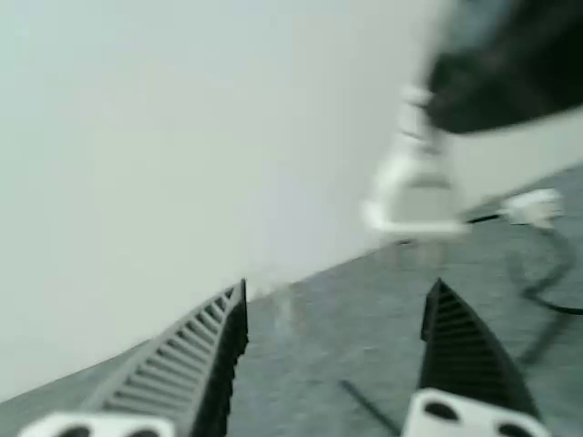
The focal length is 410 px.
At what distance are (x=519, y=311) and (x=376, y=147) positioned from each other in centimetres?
24.6

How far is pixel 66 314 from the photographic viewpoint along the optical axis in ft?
1.535

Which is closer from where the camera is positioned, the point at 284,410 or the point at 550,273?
the point at 284,410

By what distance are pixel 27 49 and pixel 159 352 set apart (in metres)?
0.422

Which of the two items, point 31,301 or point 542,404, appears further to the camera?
point 31,301

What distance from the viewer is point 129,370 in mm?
87

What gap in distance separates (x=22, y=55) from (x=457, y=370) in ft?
1.530

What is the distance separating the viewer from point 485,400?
0.254 ft

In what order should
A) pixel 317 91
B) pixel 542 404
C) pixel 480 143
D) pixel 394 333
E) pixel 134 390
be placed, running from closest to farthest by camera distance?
pixel 134 390 → pixel 542 404 → pixel 394 333 → pixel 317 91 → pixel 480 143

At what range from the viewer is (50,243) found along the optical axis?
1.458ft

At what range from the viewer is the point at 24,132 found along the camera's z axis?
412 mm

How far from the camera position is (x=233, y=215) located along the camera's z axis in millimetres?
488

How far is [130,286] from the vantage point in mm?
478

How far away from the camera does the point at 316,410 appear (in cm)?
33.4

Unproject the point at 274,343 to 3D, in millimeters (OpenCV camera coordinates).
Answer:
(-16, 131, 431)

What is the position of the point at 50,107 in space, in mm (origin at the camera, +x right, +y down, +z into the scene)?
(-239, -111, 413)

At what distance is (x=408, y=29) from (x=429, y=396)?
503 millimetres

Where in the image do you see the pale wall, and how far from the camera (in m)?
[137, 136], 0.441 m
